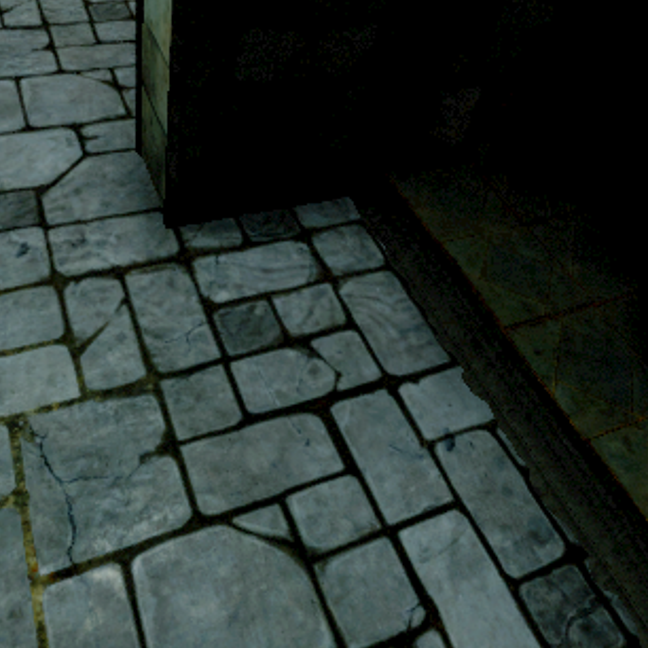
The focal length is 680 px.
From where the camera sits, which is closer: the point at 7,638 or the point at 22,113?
the point at 7,638

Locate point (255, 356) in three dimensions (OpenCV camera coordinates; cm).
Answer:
(-45, 18, 444)

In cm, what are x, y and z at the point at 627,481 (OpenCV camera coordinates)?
(164, 80, 406)

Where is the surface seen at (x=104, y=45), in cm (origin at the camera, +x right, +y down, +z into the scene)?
(-221, -280, 628)

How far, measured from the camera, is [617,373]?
4.55 meters

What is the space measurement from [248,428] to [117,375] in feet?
2.82

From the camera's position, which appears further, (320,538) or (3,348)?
(3,348)

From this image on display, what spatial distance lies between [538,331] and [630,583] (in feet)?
4.76

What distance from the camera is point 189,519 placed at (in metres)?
3.77

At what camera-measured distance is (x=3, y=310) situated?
4.26 meters

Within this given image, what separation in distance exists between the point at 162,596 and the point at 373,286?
2459 mm

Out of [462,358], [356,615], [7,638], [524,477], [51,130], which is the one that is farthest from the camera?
[51,130]

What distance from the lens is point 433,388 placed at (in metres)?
4.58

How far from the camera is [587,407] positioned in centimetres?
434

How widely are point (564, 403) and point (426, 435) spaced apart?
838 mm

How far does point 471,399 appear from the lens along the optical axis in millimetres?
4583

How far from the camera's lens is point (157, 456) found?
12.9 feet

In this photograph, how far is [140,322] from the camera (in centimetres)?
442

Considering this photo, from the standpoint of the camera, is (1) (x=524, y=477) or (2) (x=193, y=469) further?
(1) (x=524, y=477)

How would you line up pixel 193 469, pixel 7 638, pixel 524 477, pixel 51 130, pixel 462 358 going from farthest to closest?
1. pixel 51 130
2. pixel 462 358
3. pixel 524 477
4. pixel 193 469
5. pixel 7 638

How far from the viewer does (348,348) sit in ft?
15.2

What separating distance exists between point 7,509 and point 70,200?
7.64 ft

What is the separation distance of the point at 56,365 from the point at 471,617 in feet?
8.69
